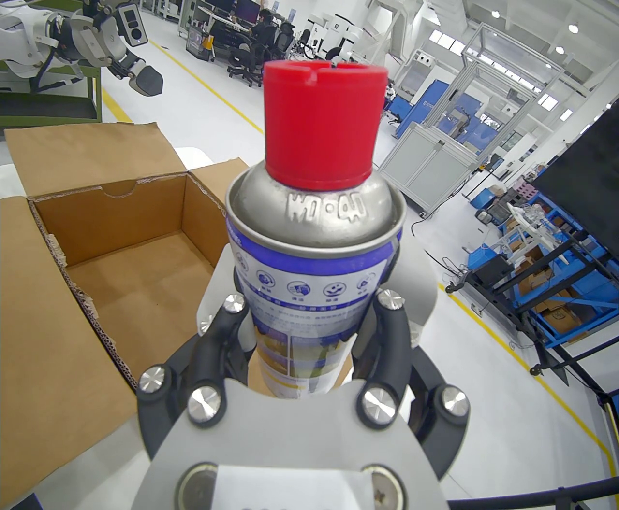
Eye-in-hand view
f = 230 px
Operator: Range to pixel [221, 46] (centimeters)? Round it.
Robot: Estimated at 370 cm.
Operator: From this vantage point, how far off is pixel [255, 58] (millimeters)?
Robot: Around 3701 mm.
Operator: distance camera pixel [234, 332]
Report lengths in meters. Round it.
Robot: That's 0.08 m.
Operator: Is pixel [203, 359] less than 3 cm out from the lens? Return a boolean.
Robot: False
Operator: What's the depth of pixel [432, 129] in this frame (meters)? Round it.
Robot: Close to 2.90 m.
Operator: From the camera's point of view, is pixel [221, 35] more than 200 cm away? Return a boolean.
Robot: True
